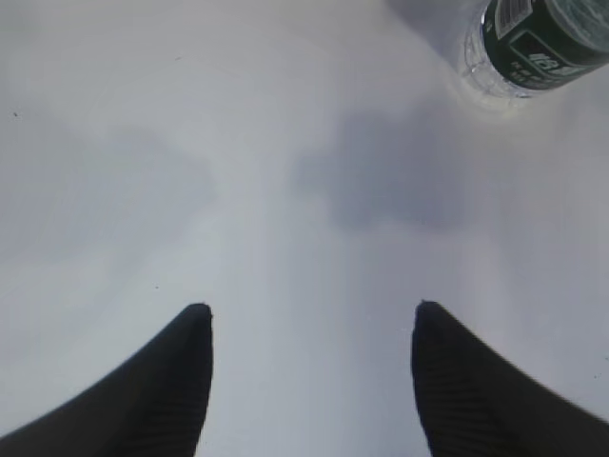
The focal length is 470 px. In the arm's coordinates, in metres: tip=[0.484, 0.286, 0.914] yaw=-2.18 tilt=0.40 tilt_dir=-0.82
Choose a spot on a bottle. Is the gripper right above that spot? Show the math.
Bottle: pixel (527, 47)
Going straight down, the gripper lands at: (288, 275)
Offset right in the image: about 0.103 m
Offset up in the image: about 0.108 m
Image right, in the arm's axes = (cos(yaw), sin(yaw)) = (cos(-2.18), sin(-2.18)) = (-0.572, -0.820)
Image up, in the arm's axes = (-sin(yaw), cos(yaw)) = (0.820, -0.572)
Move = offset right * image right + offset up * image up = 0.103 * (-0.572, -0.820) + 0.108 * (0.820, -0.572) = (0.030, -0.146) m
New position = tip + move = (0.484, 0.286) + (0.030, -0.146) = (0.514, 0.140) m
Length of the move = sqrt(0.030^2 + (-0.146)^2) = 0.149 m
Lined up (within 0.02 m)? 0.149 >= 0.02, so no
